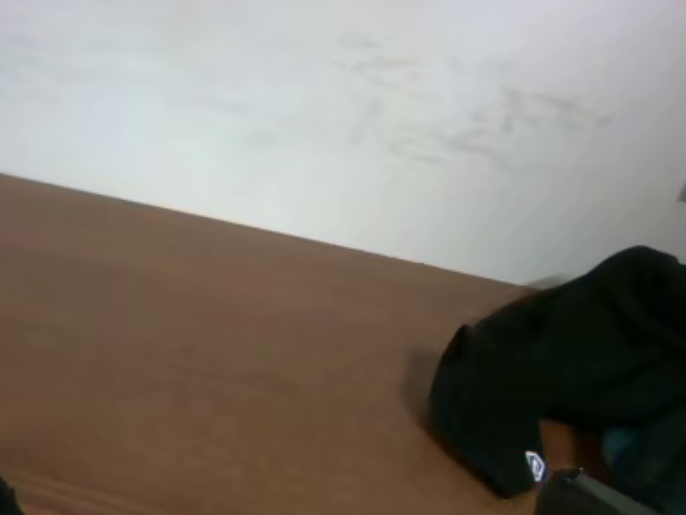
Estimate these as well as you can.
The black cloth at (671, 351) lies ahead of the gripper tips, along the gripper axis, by 10 inches.
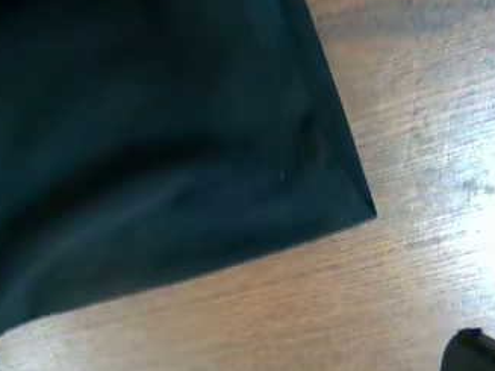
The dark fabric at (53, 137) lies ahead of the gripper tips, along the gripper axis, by 3 inches.
